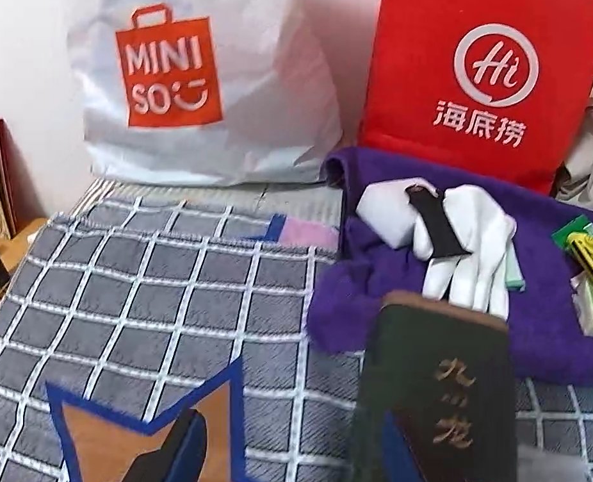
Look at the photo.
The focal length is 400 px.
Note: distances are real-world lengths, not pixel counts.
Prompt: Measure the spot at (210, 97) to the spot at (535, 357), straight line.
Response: My estimate is 30.2 cm.

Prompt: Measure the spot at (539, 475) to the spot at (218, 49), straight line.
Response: My estimate is 36.1 cm.

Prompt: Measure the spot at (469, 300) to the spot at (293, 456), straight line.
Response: My estimate is 15.9 cm.

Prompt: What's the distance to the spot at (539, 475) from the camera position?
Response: It's about 18.3 cm away.

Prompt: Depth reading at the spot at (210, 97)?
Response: It's 28.6 cm away.

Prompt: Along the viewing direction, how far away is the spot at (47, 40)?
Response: I'd estimate 42.6 cm.

